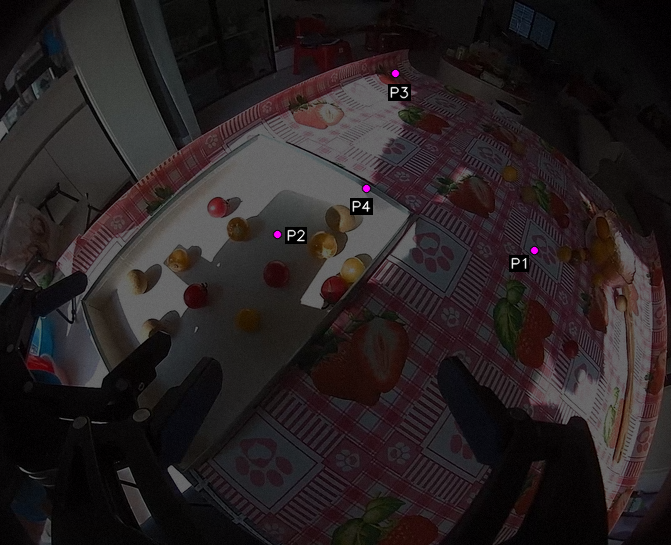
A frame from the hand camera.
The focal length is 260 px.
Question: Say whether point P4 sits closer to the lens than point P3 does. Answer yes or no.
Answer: yes

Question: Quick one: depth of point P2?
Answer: about 24.2 cm

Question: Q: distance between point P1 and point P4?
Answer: about 22.4 cm

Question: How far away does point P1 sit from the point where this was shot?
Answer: about 24.1 cm

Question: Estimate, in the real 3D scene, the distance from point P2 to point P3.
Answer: about 49.5 cm

